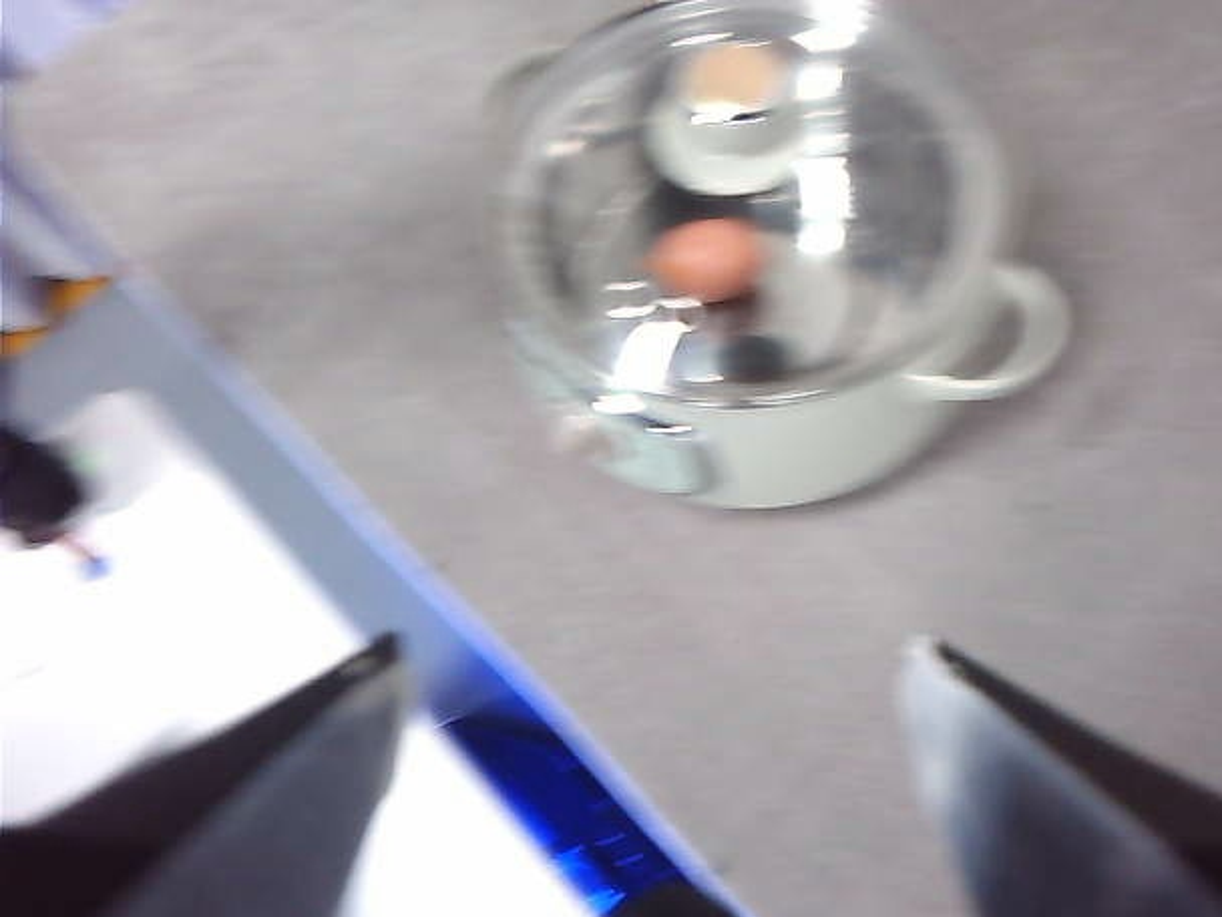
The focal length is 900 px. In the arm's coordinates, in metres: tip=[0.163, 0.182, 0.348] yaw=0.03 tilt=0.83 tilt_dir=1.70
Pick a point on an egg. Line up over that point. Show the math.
Egg: at (708, 260)
Spot straight below the gripper: (719, 840)
Offset right in the image ≈ 0.002 m
Offset up in the image ≈ 0.252 m
Image right, in the arm's axes = (cos(yaw), sin(yaw)) = (cos(0.03), sin(0.03)) = (1.000, 0.030)
Image up, in the arm's axes = (-sin(yaw), cos(yaw)) = (-0.030, 1.000)
Move = offset right * image right + offset up * image up = 0.002 * (1.000, 0.030) + 0.252 * (-0.030, 1.000) = (-0.006, 0.252) m
Goal = tip + move = (0.163, 0.182) + (-0.006, 0.252) = (0.157, 0.434) m
Distance to move = sqrt((-0.006)^2 + 0.252^2) = 0.252 m
Lined up already (within 0.02 m)? 0.252 >= 0.02, so no
